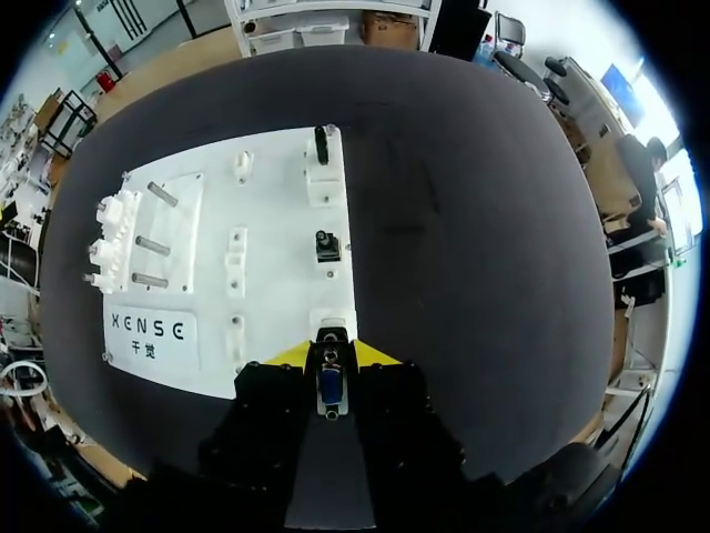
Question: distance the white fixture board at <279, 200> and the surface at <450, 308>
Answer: Roughly 17.5cm in a straight line.

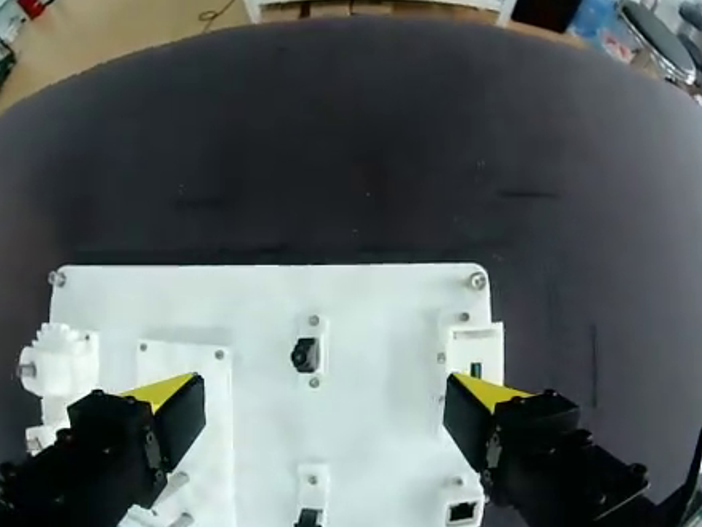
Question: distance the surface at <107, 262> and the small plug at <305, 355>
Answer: Roughly 16.6cm in a straight line.

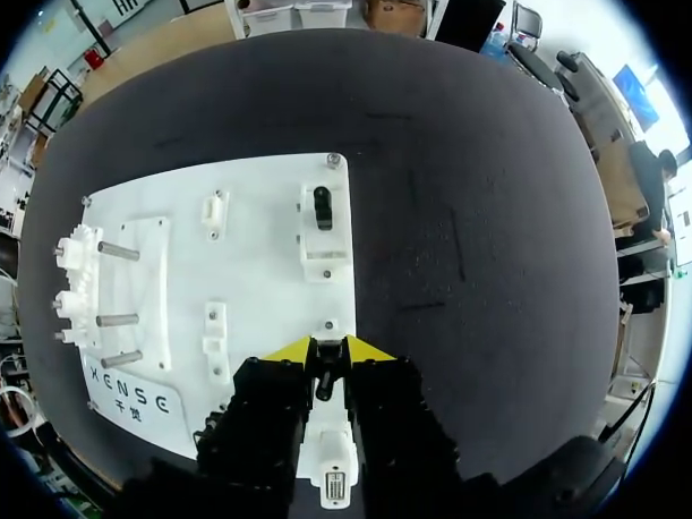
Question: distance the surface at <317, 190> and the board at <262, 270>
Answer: Roughly 7.2cm in a straight line.

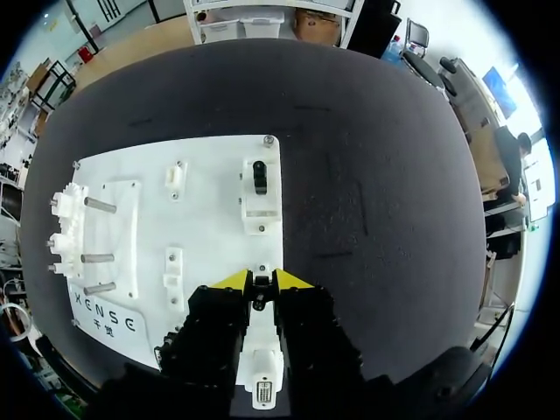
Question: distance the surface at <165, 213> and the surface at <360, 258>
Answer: Roughly 18.7cm in a straight line.

